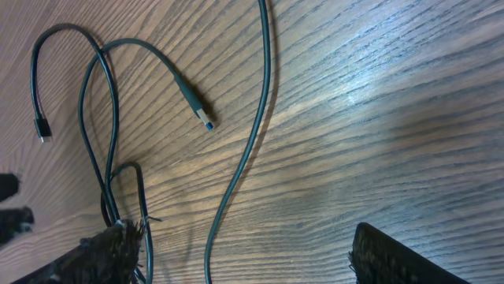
How far sideways must you move the gripper to be aligned with the black plug at (x=42, y=127), in centimeters?
=> Left: 25.2 centimeters
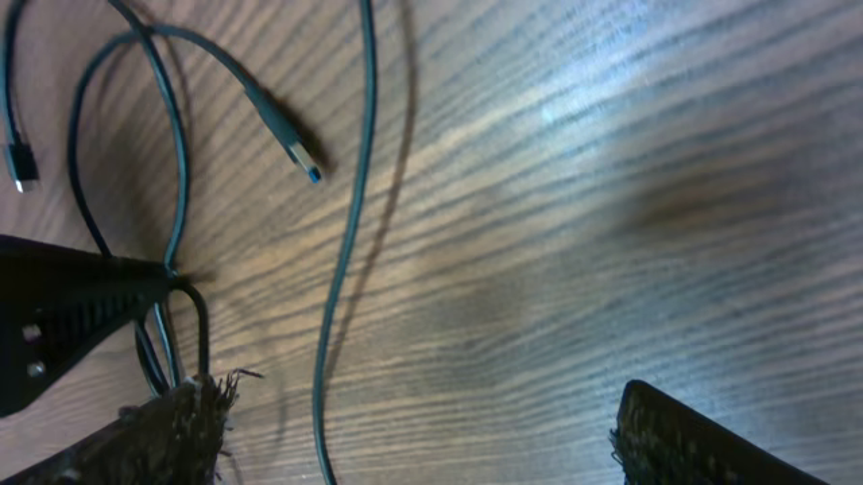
How far sideways must you move the gripper to be aligned with the smaller plug at (x=22, y=150), in centimeters?
=> Left: 25.3 centimeters
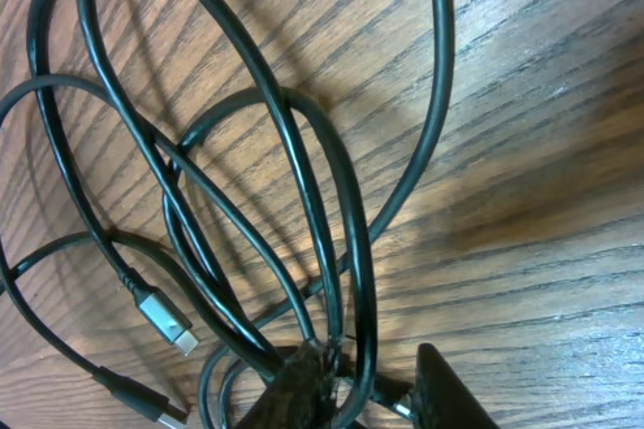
How far sideways must you move the gripper to be aligned with the smaller plug at (x=139, y=398), in centimeters?
=> Left: 11.7 centimeters
